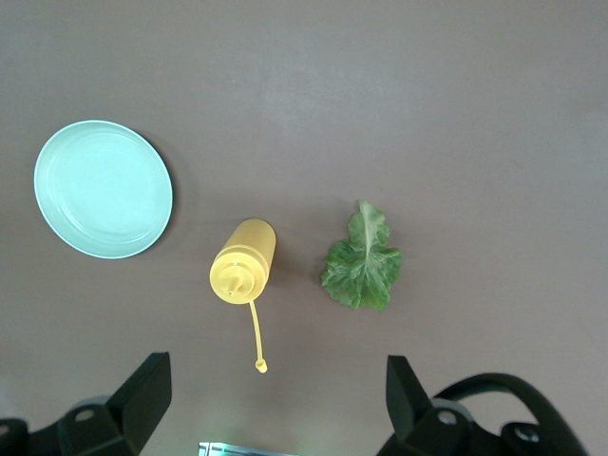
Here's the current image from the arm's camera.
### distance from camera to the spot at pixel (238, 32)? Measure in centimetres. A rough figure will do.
49 centimetres

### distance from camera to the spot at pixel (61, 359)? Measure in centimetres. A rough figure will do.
62 centimetres

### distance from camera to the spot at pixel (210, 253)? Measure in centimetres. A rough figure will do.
57 centimetres

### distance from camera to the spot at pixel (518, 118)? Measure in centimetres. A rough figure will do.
51 centimetres

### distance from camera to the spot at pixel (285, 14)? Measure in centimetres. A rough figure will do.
49 centimetres

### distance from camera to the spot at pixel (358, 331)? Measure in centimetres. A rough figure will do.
60 centimetres

